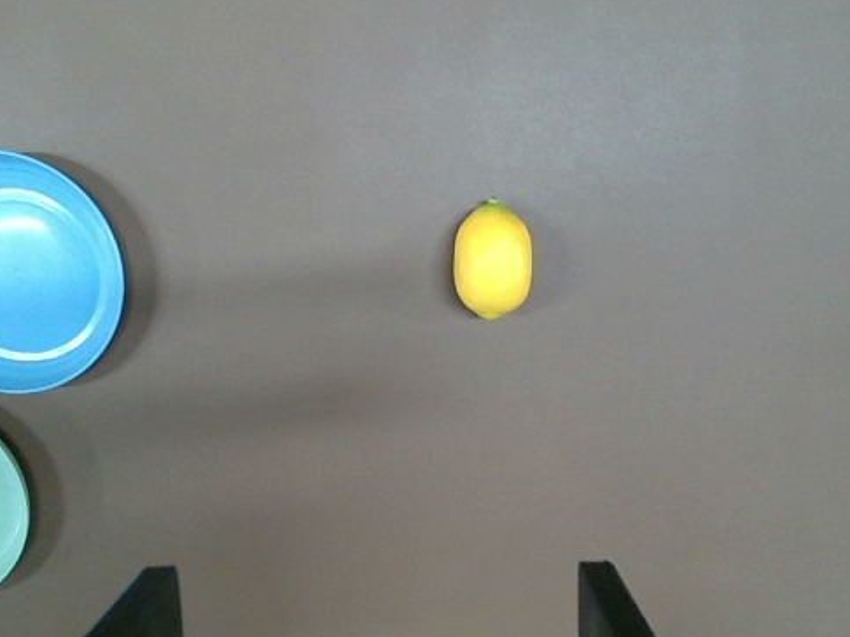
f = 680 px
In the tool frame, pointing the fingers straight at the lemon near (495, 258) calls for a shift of 7 cm right and 7 cm up.
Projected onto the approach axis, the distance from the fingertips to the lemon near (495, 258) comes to 34 cm.
